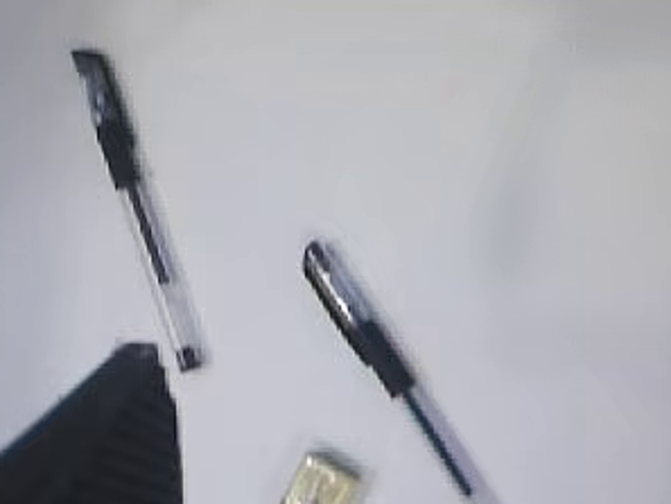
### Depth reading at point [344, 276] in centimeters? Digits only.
43.3

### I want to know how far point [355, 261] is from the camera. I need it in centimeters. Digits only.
43.4

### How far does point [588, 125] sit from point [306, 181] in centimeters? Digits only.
11.6

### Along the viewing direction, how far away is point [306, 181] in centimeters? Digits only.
44.7

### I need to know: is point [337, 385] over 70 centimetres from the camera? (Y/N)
N

